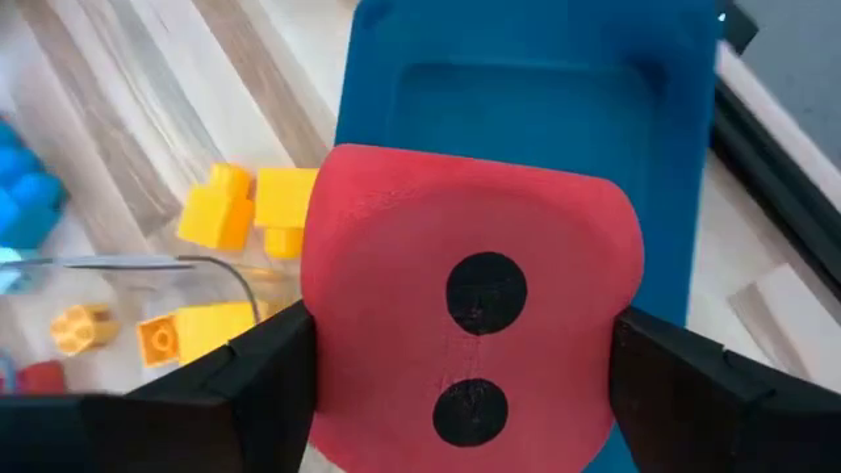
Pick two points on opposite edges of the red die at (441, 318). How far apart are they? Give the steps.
Actual span ≈ 6.6 cm
Edges: (304, 302), (610, 338)
Span in the image = √((610 − 304)² + (338 − 302)²) = 308 px
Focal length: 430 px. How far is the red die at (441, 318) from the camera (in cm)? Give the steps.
Distance from the camera = focal length × actual span / span in the image = 430 × 6.6 / 308 = 9.2 cm
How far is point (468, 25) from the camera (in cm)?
26.0
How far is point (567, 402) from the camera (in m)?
0.093
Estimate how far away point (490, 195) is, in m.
0.085
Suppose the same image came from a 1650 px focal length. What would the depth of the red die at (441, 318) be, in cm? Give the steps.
Distance from the camera = focal length × actual span / span in the image = 1650 × 6.6 / 308 = 35.4 cm
